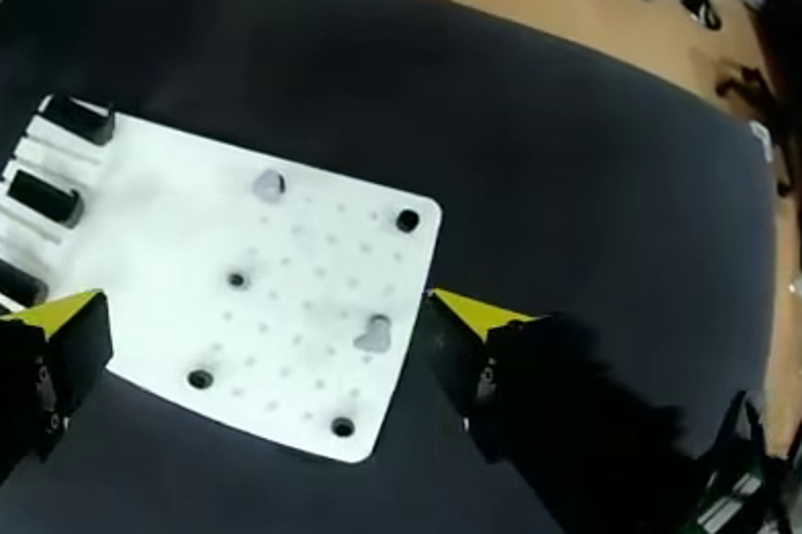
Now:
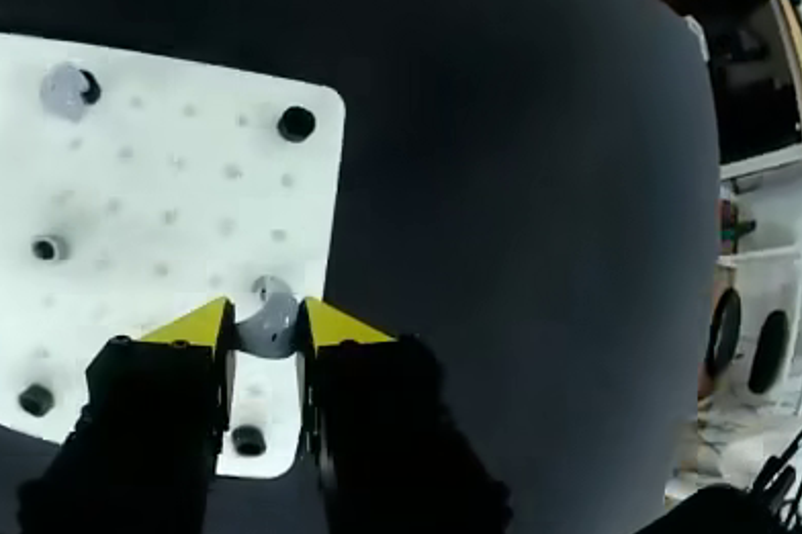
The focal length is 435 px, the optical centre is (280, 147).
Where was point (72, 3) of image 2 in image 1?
[265, 127]
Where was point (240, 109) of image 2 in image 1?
[373, 208]
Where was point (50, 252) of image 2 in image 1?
[238, 285]
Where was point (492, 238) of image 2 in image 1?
[539, 311]
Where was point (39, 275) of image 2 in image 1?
[225, 298]
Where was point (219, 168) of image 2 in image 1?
[356, 245]
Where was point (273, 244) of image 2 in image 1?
[383, 296]
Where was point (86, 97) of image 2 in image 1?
[276, 191]
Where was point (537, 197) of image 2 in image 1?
[580, 284]
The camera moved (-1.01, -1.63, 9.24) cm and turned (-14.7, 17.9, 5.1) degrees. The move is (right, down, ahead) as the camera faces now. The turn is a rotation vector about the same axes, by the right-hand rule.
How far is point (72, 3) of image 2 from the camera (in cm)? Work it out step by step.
Match in image 1: (265, 127)
Lens distortion: too large to triangulate
Estimated depth ≈ 16.6 cm
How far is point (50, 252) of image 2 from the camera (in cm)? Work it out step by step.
Match in image 1: (238, 285)
Lens distortion: too large to triangulate
Estimated depth ≈ 13.3 cm
